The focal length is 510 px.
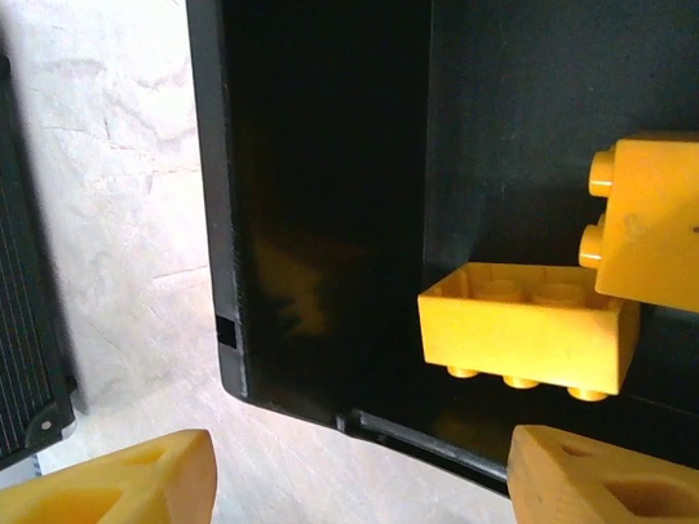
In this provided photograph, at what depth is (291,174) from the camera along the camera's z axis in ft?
0.37

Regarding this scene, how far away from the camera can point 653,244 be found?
96 mm

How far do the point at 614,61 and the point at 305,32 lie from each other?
7.2cm

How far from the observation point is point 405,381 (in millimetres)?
147

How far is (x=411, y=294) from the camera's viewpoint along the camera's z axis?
164 mm

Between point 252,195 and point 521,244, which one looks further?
point 521,244

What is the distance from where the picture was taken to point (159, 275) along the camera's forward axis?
268 mm

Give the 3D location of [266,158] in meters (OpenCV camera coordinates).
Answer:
(-0.017, -0.022, 0.106)

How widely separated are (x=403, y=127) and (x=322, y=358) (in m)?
0.07

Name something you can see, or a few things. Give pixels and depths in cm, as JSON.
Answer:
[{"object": "black bin", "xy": [321, 186], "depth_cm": 12.2}]

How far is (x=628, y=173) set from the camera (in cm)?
9.5

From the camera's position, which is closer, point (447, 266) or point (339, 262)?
point (339, 262)

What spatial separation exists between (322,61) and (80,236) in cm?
25.3

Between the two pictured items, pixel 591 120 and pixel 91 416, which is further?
pixel 91 416

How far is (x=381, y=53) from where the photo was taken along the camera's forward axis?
0.13 meters

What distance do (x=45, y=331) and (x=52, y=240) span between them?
65 mm

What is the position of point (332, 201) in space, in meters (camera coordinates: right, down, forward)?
(-0.004, -0.015, 0.127)

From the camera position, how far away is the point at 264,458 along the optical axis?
25.6 centimetres
